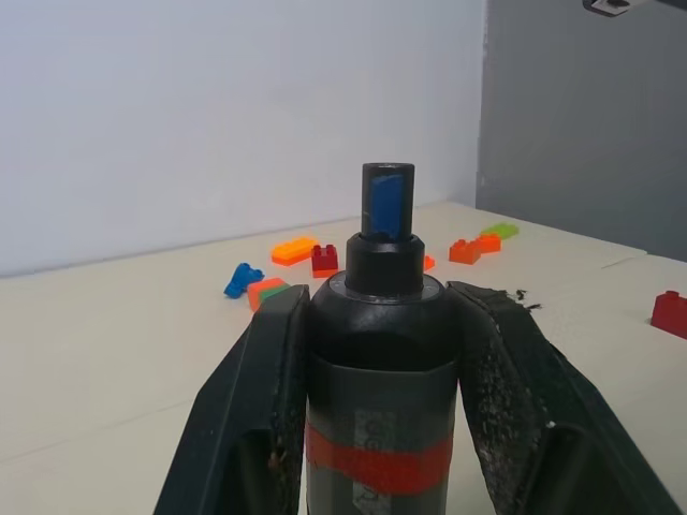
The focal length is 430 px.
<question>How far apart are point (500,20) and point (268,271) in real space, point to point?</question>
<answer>approx. 64.5 cm</answer>
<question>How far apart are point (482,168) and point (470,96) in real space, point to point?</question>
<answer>approx. 14.8 cm</answer>
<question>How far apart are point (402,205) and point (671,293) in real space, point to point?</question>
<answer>approx. 40.4 cm</answer>
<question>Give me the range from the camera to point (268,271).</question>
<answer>approx. 53.8 cm</answer>
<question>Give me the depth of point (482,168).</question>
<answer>approx. 88.3 cm</answer>
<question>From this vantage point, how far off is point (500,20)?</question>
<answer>approx. 77.8 cm</answer>
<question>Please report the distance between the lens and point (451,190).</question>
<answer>approx. 87.8 cm</answer>
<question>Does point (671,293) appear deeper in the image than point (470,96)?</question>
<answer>no</answer>
